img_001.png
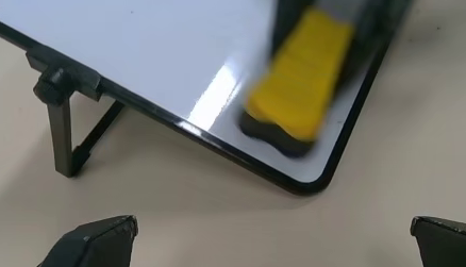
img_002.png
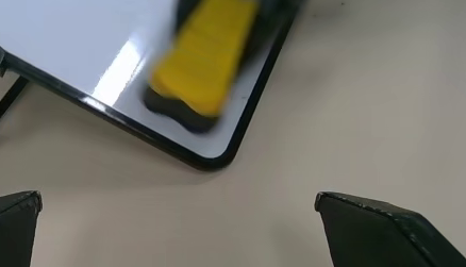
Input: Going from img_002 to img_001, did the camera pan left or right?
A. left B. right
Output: A. left
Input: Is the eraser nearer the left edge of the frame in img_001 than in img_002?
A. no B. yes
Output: A. no
